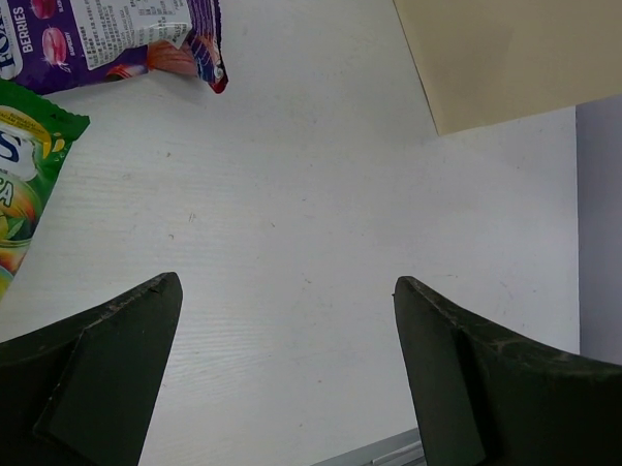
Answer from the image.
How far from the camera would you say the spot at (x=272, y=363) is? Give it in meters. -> 0.318 m
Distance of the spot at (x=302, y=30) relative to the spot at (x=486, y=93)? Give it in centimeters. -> 18.5 cm
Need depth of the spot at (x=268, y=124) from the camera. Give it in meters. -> 0.322 m
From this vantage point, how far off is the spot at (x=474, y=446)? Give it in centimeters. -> 8.0 cm
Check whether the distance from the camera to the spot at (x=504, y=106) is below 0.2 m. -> no
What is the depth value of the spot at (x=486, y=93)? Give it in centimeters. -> 39.1 cm
